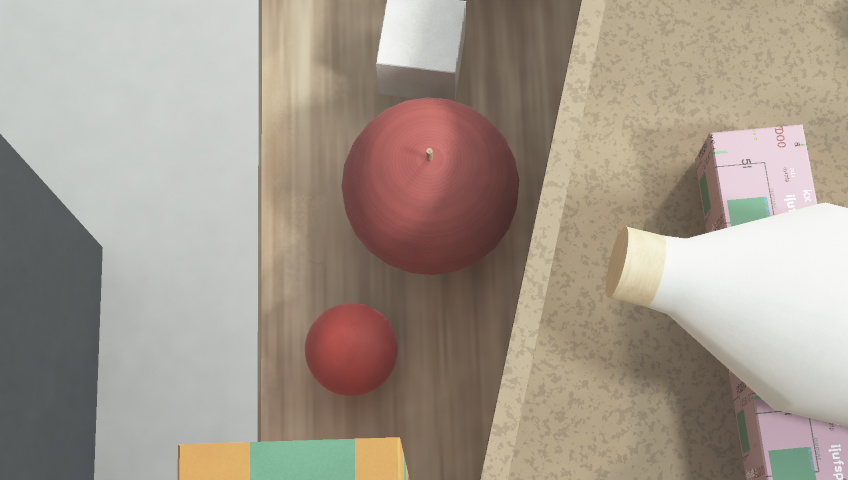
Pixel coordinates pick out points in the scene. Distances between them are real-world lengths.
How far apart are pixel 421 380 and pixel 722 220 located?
15.9cm

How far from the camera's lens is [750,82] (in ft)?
2.158

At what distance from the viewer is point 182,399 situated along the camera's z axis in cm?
154.4

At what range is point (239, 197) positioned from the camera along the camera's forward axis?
1614mm

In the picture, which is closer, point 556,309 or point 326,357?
point 326,357

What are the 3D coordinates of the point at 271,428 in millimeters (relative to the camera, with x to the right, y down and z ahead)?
(-72, 89, 615)

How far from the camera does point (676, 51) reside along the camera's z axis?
663mm

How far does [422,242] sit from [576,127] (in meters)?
0.092

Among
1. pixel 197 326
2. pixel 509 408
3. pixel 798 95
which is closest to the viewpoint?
pixel 509 408

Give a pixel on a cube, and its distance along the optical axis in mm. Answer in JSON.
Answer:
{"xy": [421, 48], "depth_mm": 627}

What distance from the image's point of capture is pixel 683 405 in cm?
61.2

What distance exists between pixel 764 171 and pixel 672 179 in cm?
5.3

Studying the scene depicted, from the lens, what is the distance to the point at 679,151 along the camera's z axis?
0.648m

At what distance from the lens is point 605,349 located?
2.035ft

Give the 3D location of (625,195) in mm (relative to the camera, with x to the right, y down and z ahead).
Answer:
(99, -22, 642)

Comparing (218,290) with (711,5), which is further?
(218,290)

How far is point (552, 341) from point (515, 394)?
128 millimetres

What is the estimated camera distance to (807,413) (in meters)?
0.528
